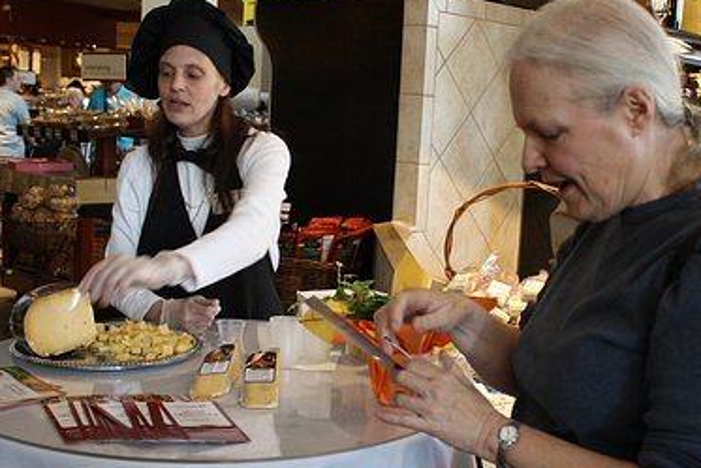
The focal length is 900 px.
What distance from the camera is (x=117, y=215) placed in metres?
2.65

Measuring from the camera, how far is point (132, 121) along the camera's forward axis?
7482 mm

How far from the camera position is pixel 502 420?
1215 millimetres

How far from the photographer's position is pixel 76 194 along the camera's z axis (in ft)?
21.2

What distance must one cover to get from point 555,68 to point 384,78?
425cm

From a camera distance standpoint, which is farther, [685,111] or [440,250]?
[440,250]

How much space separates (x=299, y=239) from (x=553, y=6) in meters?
3.50

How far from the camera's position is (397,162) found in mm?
5359

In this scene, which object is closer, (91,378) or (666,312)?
(666,312)

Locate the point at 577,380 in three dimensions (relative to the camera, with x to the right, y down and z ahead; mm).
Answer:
(304, 196, 1174)

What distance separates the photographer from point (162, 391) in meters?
1.89

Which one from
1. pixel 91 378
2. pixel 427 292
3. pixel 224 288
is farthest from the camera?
pixel 224 288

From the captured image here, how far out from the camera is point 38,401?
1777 mm

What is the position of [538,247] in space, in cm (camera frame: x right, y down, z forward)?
(121, 8, 574)

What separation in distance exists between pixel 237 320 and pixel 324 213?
3132 mm

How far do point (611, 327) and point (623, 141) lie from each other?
255mm

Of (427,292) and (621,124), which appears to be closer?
(621,124)

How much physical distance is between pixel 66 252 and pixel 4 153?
4291 millimetres

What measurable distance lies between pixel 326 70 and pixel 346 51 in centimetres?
20

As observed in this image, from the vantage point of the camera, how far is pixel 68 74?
74.0ft

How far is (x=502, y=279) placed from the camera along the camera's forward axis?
11.3 feet

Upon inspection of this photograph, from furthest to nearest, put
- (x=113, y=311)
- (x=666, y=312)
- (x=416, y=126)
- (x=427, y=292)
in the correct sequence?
1. (x=416, y=126)
2. (x=113, y=311)
3. (x=427, y=292)
4. (x=666, y=312)

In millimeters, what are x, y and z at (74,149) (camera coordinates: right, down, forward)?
(-2408, -730, 8134)
